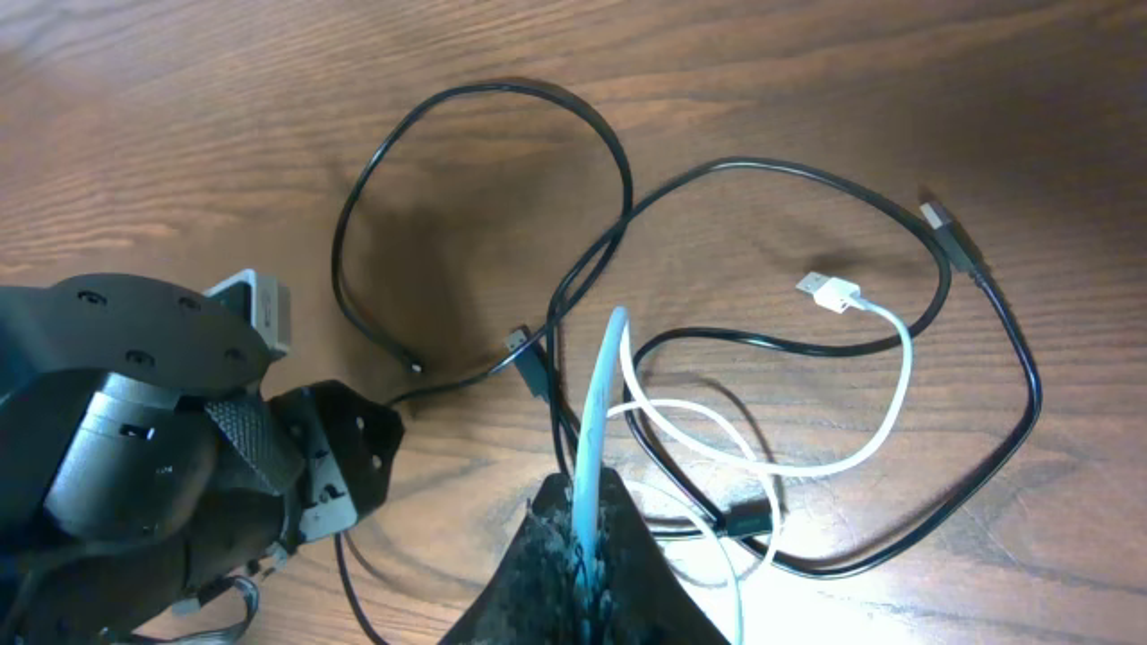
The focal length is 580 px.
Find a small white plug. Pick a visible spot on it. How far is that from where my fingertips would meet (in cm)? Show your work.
Where the fingertips would meet: at (567, 533), depth: about 9.5 cm
Small white plug: at (834, 292), depth: about 27.4 cm
Ahead = object depth - fingertip depth = 27.4 - 9.5 = 17.9 cm
Right of the fingertips: about 12.6 cm
Down from the fingertips: about -4.8 cm
Distance = sqrt(ahead^2 + right^2 + down^2) = sqrt(17.9^2 + 12.6^2 + (-4.8)^2) = 22.4 cm
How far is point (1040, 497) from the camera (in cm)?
23.8
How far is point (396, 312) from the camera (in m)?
0.377
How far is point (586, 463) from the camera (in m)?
0.092
